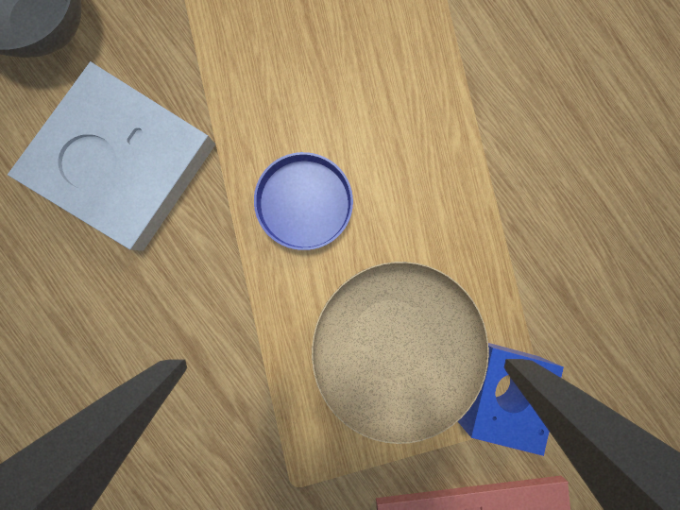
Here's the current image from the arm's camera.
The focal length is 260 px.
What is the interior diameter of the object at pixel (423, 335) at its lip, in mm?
159 mm
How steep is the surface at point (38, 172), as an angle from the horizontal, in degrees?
0°
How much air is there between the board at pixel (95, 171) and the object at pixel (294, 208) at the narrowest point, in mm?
63 mm
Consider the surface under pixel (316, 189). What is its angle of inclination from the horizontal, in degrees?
0°
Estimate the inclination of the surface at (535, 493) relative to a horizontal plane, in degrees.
0°
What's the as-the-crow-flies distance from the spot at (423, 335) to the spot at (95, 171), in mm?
364 mm
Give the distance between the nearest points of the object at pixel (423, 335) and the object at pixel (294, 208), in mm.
42 mm
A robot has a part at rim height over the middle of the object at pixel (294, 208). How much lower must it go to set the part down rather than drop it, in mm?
13 mm
